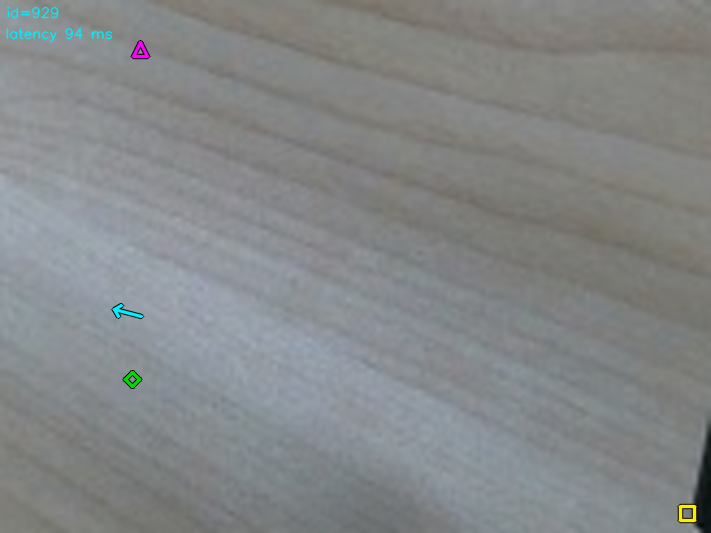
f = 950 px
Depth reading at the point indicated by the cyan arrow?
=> roughly 13.8 centimetres
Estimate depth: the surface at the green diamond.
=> roughly 13.5 centimetres
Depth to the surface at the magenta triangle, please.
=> roughly 15.2 centimetres
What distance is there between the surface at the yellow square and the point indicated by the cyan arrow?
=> roughly 9.1 centimetres
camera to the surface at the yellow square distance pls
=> roughly 15.0 centimetres
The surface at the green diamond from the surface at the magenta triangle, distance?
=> roughly 5.5 centimetres
